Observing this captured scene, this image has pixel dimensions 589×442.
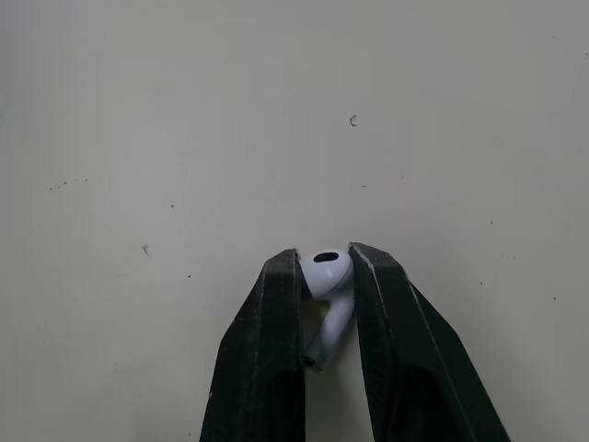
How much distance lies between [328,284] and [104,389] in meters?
0.063

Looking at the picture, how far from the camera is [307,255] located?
99mm

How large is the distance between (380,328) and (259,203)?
0.056 meters

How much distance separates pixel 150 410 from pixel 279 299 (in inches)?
1.89

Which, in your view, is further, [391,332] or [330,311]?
[330,311]

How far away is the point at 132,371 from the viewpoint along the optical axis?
91 millimetres

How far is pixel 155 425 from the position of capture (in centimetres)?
8.7

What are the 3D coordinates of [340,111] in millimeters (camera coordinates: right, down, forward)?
(15, -38, 123)

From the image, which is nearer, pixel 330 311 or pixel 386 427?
pixel 386 427

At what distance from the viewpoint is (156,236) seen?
106 millimetres

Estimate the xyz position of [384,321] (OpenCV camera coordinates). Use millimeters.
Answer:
(16, 19, 67)

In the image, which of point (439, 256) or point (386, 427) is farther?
point (439, 256)

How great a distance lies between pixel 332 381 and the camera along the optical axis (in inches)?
3.50

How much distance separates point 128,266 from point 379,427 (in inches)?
3.06

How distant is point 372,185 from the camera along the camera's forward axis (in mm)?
111

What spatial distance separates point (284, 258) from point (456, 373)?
4.4 centimetres

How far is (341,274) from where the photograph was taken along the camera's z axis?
90mm

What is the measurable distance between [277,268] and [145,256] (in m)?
0.046

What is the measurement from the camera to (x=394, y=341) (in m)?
0.063

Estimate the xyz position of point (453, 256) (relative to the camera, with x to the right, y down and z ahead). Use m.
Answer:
(0.045, 0.010, 0.102)

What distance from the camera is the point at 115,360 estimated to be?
0.093 metres
